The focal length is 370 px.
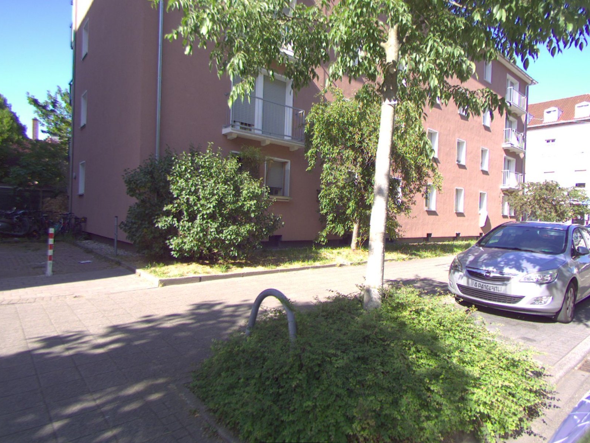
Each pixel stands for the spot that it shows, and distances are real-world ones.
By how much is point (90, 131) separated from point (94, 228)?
12.3 feet

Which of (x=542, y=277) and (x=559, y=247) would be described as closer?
(x=542, y=277)

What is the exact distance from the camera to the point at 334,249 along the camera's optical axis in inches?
492

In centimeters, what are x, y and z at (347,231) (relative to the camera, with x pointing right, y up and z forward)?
(201, -37, 1392)

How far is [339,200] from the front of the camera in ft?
41.5

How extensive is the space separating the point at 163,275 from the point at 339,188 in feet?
23.3

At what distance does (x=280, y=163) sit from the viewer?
517 inches

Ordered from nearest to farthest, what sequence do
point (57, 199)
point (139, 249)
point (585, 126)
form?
point (139, 249) < point (57, 199) < point (585, 126)

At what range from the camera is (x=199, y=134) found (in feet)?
35.4

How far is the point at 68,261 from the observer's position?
356 inches

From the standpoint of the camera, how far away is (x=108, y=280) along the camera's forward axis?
701 centimetres

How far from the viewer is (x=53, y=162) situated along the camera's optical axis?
856 inches

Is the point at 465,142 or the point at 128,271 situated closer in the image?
the point at 128,271

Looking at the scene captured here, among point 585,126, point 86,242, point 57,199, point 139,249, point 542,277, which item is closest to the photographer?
point 542,277

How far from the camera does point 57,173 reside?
68.9 feet

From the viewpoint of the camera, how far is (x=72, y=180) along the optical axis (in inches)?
667

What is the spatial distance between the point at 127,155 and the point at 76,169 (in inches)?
294

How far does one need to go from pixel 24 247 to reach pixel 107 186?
308 cm

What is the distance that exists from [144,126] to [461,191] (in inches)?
734

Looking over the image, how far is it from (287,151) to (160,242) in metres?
5.93

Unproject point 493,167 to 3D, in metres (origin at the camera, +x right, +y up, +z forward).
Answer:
(13.29, 3.51, 24.29)

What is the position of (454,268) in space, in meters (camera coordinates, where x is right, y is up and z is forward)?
(2.69, -0.77, 6.14)
